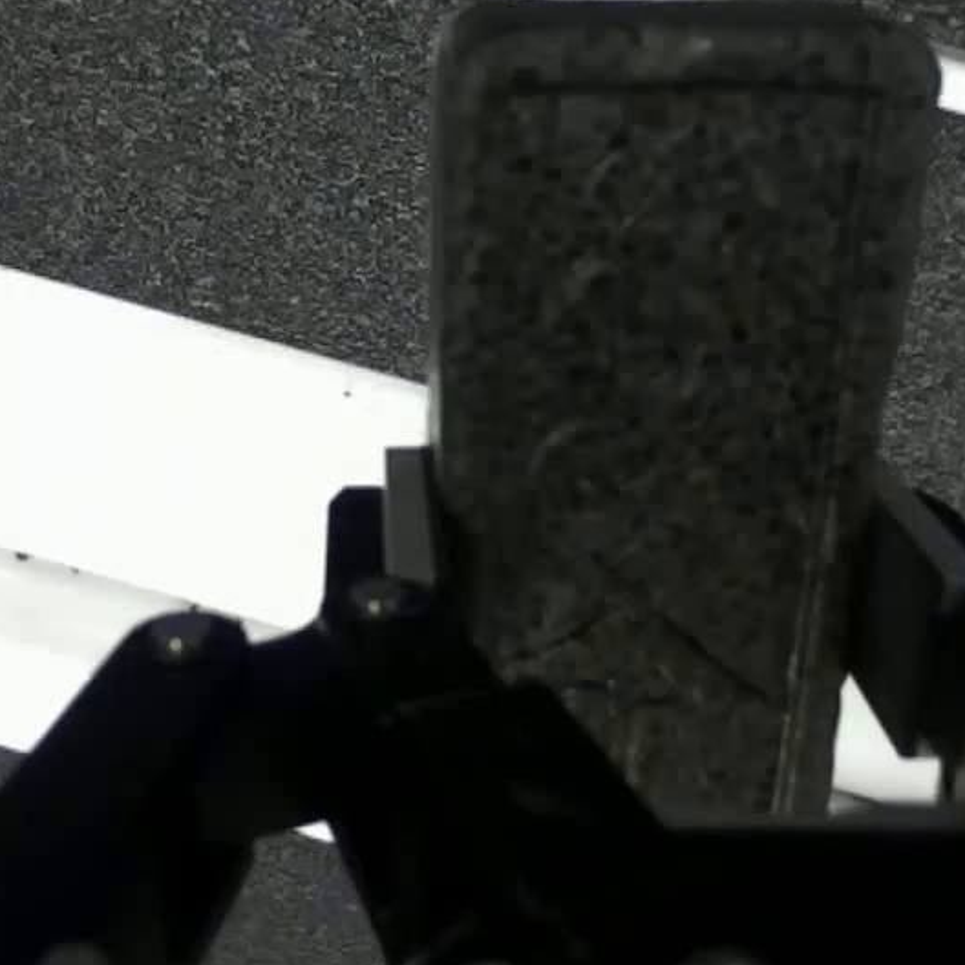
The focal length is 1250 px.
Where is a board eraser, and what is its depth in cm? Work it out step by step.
Position in the image: (680, 141)
Edge pixels: (434, 396), (882, 414)
Apparent size = sqrt((882 - 434)^2 + (414 - 396)^2) = 448 px
Real size ≈ 5.1 cm
Depth = focal length * real size / apparent size = 1250 * 5.1 / 448 = 14.2 cm
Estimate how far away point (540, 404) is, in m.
0.14
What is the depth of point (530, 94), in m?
0.13
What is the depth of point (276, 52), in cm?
99.1
